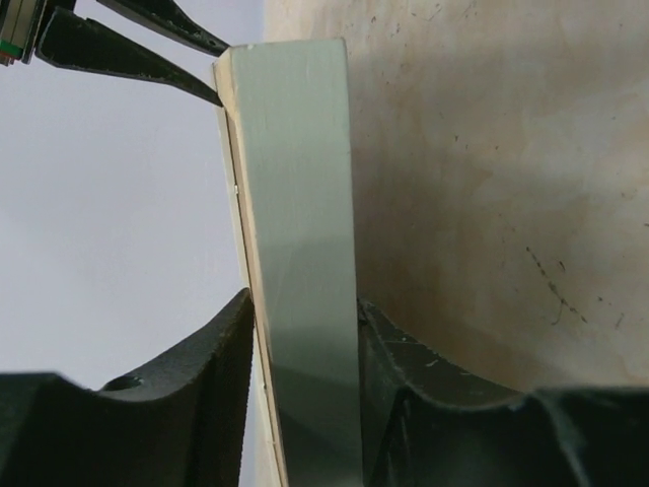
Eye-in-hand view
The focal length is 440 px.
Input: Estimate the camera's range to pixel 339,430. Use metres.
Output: 0.106 metres.
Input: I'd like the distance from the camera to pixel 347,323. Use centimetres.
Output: 9.8 centimetres.
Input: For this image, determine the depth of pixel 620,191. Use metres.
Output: 0.123 metres.
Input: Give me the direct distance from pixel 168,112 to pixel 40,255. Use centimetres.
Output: 30.2 centimetres.
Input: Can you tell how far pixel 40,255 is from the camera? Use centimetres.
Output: 65.7 centimetres.
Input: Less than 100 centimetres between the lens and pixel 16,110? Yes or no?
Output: Yes.
